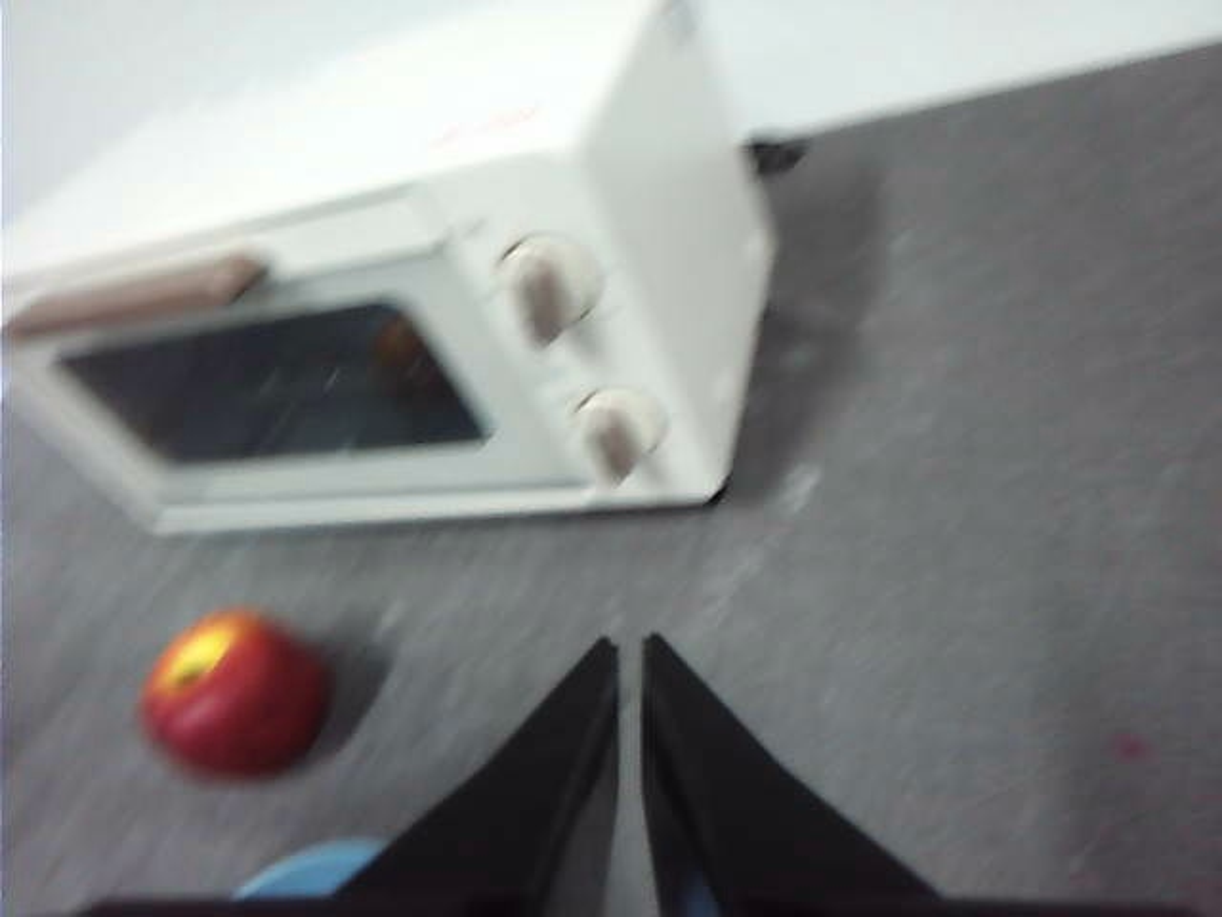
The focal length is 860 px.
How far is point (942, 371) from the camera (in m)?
0.441
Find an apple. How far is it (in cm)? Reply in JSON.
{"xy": [235, 694], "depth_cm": 35.8}
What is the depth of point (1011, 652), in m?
0.320
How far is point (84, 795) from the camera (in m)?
0.423
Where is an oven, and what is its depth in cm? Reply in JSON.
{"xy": [411, 365], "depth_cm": 37.7}
